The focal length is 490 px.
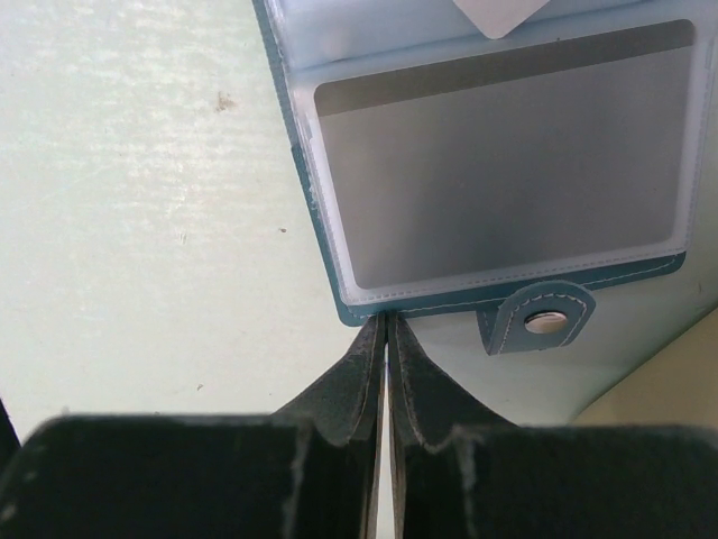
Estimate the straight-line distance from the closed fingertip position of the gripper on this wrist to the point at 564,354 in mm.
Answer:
61

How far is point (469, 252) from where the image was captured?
0.127 metres

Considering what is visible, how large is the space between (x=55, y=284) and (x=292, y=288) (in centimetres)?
7.0

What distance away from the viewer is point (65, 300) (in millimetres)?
151

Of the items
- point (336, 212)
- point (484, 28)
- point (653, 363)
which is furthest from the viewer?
point (653, 363)

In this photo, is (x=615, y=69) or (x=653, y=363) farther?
(x=653, y=363)

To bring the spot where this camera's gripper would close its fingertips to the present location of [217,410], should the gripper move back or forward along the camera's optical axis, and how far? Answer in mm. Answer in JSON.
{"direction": "forward", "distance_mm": 22}

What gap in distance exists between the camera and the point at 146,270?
0.146m

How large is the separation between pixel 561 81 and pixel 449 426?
81mm

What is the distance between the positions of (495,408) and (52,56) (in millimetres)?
164

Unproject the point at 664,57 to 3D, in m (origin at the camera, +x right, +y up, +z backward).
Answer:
(0.068, 0.047, -0.103)

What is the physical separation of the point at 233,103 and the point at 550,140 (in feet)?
0.255

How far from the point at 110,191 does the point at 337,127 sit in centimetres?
6.6

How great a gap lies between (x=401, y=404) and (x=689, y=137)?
9.5 cm

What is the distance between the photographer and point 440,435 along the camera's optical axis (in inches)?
2.62

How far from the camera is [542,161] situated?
0.114 m

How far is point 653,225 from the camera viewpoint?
0.400 feet

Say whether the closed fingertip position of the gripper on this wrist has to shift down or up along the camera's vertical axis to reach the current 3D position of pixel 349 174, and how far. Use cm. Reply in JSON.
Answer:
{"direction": "up", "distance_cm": 4.0}

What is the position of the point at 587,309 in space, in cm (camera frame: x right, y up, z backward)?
(6.6, -1.2, -13.6)

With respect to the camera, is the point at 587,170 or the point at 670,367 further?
the point at 670,367

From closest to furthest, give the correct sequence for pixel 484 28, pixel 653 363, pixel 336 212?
pixel 484 28 < pixel 336 212 < pixel 653 363

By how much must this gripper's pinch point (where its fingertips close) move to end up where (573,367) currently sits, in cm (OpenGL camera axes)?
(6.4, -1.6, -0.9)

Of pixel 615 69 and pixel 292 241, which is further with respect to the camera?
pixel 292 241

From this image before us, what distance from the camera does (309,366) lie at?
0.161 m

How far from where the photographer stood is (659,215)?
120 millimetres

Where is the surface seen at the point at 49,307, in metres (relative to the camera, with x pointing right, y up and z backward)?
(-0.094, -0.011, -0.153)

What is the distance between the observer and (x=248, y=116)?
123 millimetres
